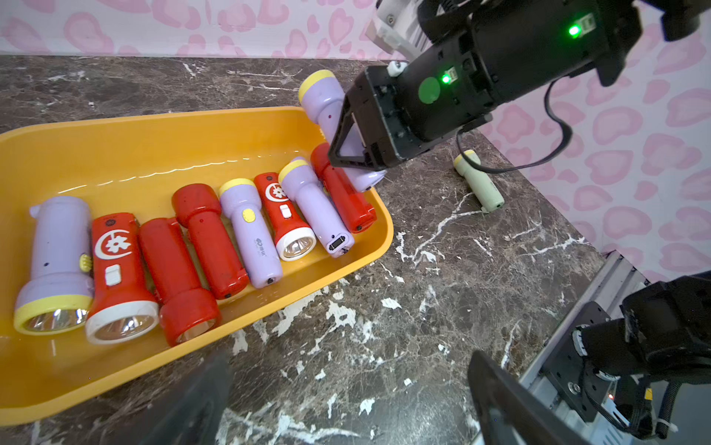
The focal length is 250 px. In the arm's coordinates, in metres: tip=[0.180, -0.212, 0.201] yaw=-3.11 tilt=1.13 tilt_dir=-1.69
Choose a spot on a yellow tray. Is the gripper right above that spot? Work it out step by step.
Yellow tray: pixel (119, 162)
Where the gripper would land: (289, 397)
Error right in the image ~ -0.227 m
Error up in the image ~ 0.207 m
Image right, in the arm's axes = (cos(yaw), sin(yaw)) = (cos(-3.11), sin(-3.11)) = (-1.000, -0.032)
Image up, in the arm's axes = (-sin(yaw), cos(yaw)) = (0.032, -1.000)
Move = error right * image right + error up * image up = -0.227 * (-1.000, -0.032) + 0.207 * (0.032, -1.000) = (0.234, -0.200) m
New position = tip + move = (0.180, -0.212) + (0.234, -0.200) = (0.414, -0.412) m
Distance to move = sqrt(0.234**2 + (-0.200)**2) = 0.308 m
Lined up (within 0.02 m)? 0.308 >= 0.02, so no
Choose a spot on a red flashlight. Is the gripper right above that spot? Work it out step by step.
Red flashlight: pixel (356, 212)
Where the gripper would land: (289, 397)
Error right in the image ~ 0.044 m
Error up in the image ~ 0.161 m
Image right, in the arm's axes = (cos(yaw), sin(yaw)) = (cos(-3.11), sin(-3.11)) = (-1.000, -0.032)
Image up, in the arm's axes = (-sin(yaw), cos(yaw)) = (0.032, -1.000)
Move = error right * image right + error up * image up = 0.044 * (-1.000, -0.032) + 0.161 * (0.032, -1.000) = (-0.039, -0.162) m
New position = tip + move = (0.180, -0.212) + (-0.039, -0.162) = (0.141, -0.374) m
Distance to move = sqrt((-0.039)**2 + (-0.162)**2) = 0.167 m
Lined up (within 0.02 m)? 0.167 >= 0.02, so no
